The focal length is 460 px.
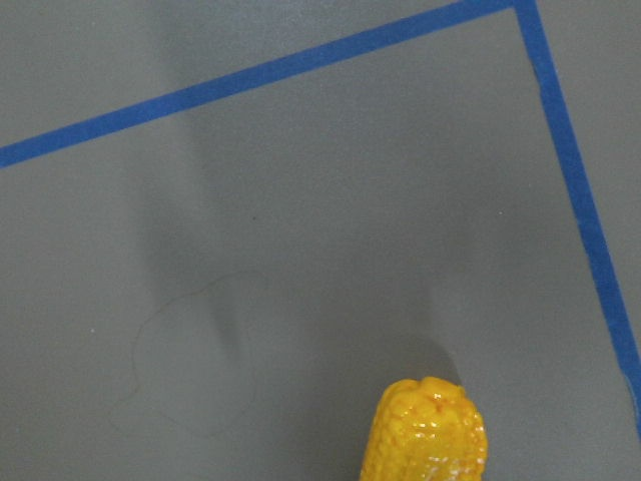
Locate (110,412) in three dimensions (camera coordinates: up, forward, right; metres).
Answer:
(-0.087, 0.232, -0.106)

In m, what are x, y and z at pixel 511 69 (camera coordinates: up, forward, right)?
(0.078, 0.213, 0.088)

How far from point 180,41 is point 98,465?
0.216 m

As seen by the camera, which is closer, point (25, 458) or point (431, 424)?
point (431, 424)

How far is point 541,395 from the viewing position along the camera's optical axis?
215mm

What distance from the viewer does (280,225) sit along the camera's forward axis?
0.223 meters

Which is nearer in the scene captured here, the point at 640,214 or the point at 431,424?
the point at 431,424

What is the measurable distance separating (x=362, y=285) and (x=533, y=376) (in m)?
0.090

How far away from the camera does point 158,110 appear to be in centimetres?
22.6

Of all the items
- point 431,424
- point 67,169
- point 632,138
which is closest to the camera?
point 431,424

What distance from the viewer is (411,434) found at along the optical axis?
0.598ft

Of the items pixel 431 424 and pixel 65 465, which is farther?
pixel 65 465

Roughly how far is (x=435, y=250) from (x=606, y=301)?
0.081 m

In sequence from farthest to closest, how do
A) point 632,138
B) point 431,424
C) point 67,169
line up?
point 67,169
point 632,138
point 431,424

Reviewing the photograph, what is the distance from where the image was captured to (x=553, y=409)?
0.703 ft

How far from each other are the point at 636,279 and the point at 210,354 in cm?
20.2

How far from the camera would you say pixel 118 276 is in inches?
9.06

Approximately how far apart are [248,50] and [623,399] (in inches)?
9.43

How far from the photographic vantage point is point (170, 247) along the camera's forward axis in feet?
0.747

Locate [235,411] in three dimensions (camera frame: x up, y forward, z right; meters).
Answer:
(-0.085, 0.227, -0.042)

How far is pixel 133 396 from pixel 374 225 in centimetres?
14.7

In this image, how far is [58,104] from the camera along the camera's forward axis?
0.755 ft

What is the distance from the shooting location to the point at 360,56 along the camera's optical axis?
21.8 centimetres
